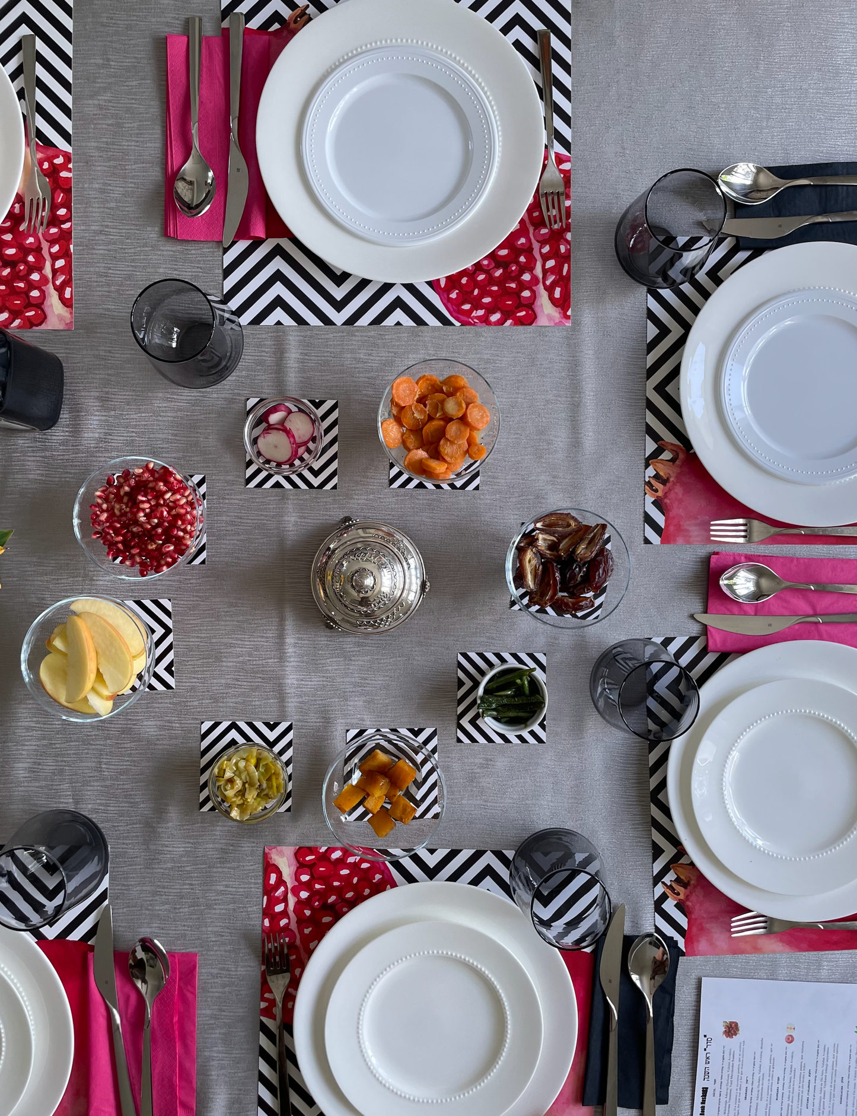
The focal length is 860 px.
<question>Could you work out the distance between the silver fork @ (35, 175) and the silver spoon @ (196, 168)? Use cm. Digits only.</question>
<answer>15.7</answer>
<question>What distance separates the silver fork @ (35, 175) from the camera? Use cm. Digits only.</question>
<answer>83.6</answer>
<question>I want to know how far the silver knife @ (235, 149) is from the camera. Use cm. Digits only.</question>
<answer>82.8</answer>
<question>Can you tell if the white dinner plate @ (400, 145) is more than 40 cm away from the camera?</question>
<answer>yes</answer>
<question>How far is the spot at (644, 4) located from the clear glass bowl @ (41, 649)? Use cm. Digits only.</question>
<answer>84.7</answer>
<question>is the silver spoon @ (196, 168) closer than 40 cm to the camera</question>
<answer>no</answer>
